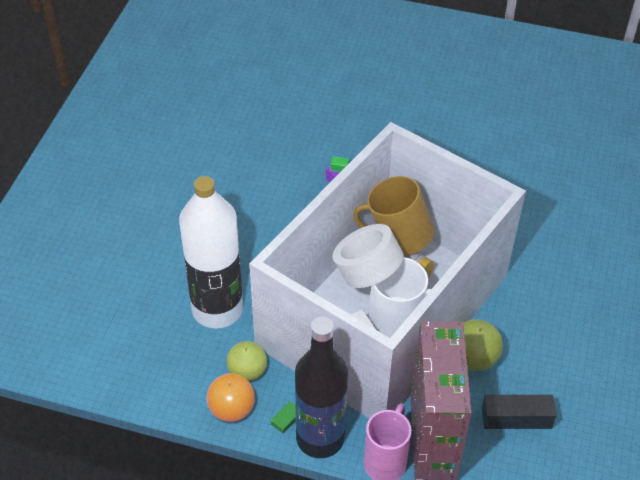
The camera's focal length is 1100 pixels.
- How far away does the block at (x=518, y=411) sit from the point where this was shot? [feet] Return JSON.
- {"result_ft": 5.6}
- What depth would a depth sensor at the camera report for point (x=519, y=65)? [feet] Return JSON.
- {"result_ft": 7.4}
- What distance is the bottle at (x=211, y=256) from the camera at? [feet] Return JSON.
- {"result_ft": 5.6}
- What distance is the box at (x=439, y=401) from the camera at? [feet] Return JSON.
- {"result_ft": 5.0}
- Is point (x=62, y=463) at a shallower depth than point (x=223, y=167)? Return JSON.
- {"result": false}
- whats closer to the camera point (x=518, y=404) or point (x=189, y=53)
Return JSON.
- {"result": "point (x=518, y=404)"}
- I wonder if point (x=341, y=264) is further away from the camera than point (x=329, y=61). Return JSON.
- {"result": false}
